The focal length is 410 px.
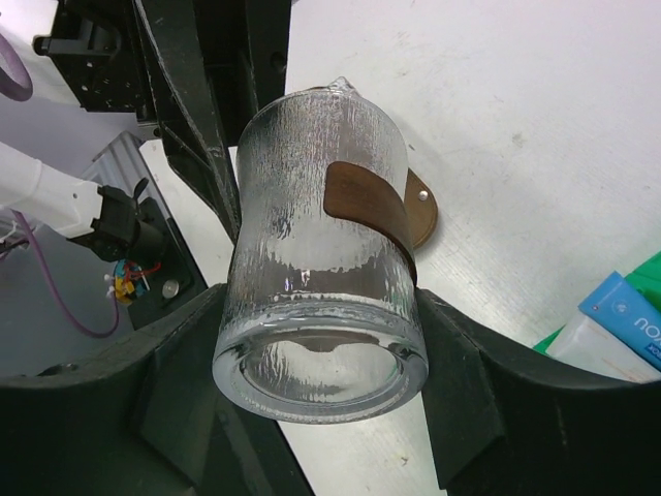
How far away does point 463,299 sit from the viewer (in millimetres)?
454

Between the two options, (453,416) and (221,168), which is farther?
(221,168)

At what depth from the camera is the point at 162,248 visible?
630mm

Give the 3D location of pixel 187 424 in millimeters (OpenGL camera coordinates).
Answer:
(-35, -45, -101)

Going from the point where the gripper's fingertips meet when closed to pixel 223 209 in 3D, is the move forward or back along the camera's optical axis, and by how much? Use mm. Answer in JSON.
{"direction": "forward", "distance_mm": 38}

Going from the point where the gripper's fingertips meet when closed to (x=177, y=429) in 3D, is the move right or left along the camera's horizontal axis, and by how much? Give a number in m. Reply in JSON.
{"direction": "left", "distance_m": 0.033}

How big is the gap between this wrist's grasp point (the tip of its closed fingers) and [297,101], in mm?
80

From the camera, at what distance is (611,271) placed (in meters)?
0.407

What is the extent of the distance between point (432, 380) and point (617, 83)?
512mm

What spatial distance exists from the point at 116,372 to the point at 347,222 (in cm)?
7.6

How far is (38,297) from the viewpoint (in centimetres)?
73.5

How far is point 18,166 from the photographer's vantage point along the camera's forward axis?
430 mm

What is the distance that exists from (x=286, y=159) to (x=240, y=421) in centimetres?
44.9

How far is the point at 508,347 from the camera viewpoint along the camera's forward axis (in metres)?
0.090

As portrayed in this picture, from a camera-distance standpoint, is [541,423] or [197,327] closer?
[541,423]

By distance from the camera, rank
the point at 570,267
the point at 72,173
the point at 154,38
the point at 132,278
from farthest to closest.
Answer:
the point at 72,173 → the point at 132,278 → the point at 570,267 → the point at 154,38

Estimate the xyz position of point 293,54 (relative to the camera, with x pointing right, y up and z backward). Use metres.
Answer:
(-0.058, 0.326, -0.685)

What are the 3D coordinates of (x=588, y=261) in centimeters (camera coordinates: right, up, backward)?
(26.9, -1.6, -41.8)

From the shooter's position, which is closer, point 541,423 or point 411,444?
point 541,423

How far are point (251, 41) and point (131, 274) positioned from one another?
0.562 m

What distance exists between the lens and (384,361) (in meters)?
0.125

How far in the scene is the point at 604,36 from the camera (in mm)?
488

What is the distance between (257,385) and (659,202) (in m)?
0.467

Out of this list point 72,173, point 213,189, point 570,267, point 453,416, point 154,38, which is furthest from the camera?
point 72,173

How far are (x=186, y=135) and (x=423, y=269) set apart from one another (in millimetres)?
348

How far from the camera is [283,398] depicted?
132 mm

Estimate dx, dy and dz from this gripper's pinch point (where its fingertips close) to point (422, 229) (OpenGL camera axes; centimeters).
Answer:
(11.2, 3.8, -32.2)
